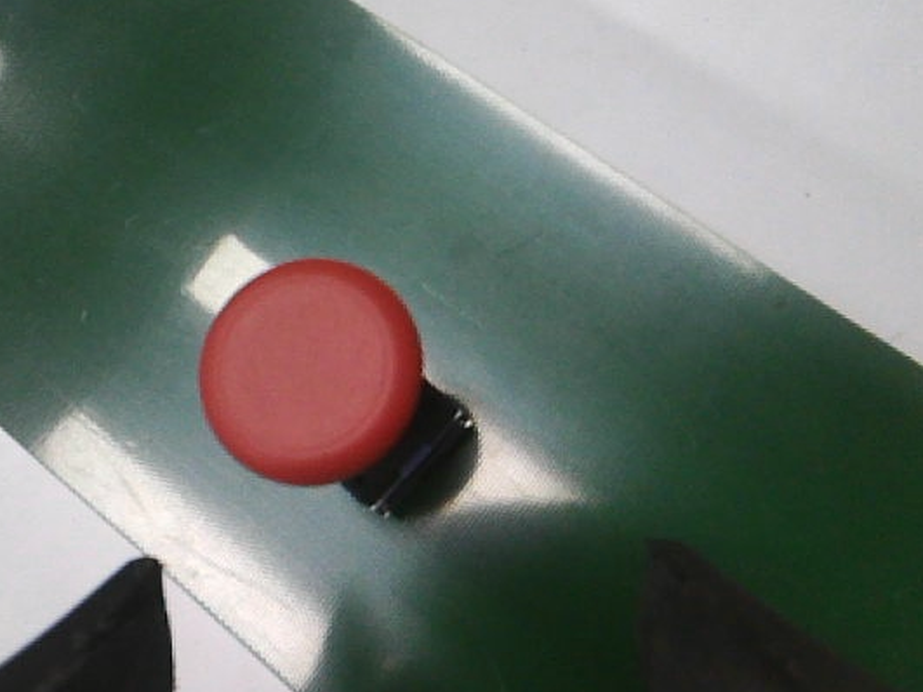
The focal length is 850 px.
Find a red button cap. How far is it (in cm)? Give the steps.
Location: (312, 353)
Opposite edges: (232, 453), (393, 292)
Size in the image = √((393 - 232)² + (453 - 292)²) = 228 px
Physical size ≈ 3.3 cm
Distance from the camera = focal length × physical size / size in the image = 850 × 3.3 / 228 = 12.3 cm
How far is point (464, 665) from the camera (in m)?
0.199
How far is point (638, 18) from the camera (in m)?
0.297
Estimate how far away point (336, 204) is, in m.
0.223
